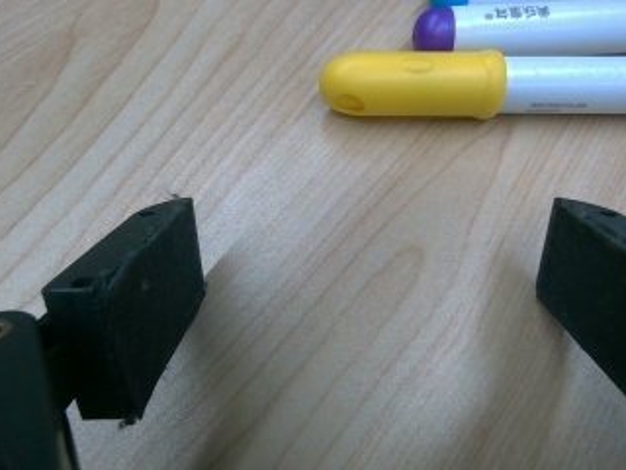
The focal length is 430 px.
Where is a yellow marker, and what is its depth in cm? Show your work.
Location: (376, 83)
Opposite edges: (319, 85), (505, 85)
Size in pixels = 505 − 319 = 186 px
Actual size ≈ 4.7 cm
Distance = focal length × actual size / size in pixels = 430 × 4.7 / 186 = 10.9 cm
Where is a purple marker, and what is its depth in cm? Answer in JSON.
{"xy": [554, 26], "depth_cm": 11.6}
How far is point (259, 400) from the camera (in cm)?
8.9
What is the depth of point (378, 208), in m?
0.108
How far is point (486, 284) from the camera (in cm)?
10.0
